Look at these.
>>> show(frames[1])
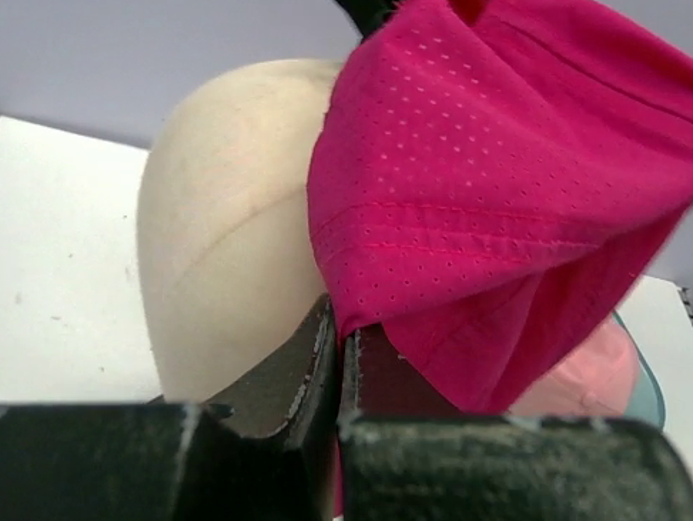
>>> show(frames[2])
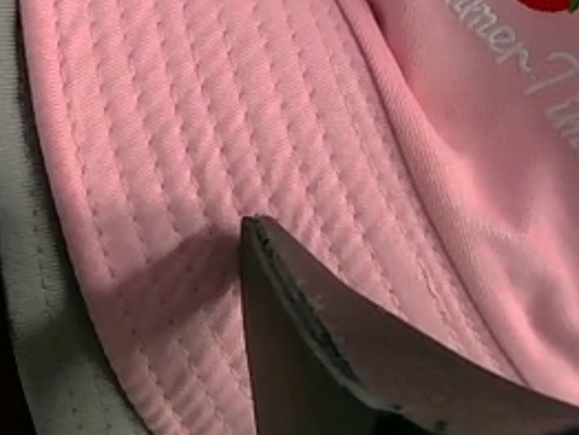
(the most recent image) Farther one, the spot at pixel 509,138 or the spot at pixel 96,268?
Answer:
the spot at pixel 509,138
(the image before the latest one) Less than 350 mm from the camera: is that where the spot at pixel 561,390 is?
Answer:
nope
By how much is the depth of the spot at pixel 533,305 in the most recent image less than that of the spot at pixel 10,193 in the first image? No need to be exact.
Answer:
471 mm
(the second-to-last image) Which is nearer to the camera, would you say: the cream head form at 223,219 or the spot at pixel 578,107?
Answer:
the spot at pixel 578,107
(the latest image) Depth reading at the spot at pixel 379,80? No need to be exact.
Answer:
161 mm
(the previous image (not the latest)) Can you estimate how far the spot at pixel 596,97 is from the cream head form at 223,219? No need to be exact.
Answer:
126 mm
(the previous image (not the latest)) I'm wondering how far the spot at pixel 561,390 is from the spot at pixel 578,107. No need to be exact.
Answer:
462 mm
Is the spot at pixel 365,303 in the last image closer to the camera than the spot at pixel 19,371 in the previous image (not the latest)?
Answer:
yep
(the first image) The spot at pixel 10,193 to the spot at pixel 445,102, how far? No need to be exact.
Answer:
646 mm
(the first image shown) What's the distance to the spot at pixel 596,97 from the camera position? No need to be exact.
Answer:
155 mm
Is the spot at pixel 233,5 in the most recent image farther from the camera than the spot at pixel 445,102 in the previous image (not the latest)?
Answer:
yep
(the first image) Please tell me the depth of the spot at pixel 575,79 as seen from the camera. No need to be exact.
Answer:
156 mm
